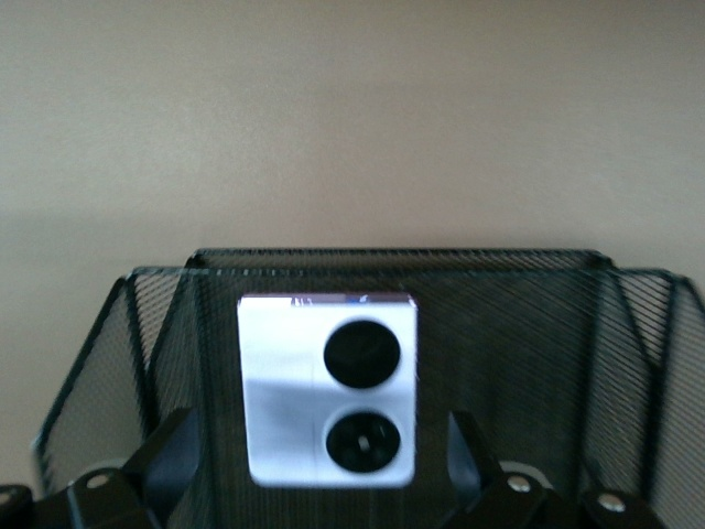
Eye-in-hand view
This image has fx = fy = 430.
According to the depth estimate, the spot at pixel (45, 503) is four inches from the camera.
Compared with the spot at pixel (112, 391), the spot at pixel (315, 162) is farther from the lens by three inches.
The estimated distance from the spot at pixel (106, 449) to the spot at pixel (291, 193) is six inches.
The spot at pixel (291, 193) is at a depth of ten inches.
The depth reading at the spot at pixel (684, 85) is nine inches.
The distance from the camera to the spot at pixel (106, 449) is seven inches.
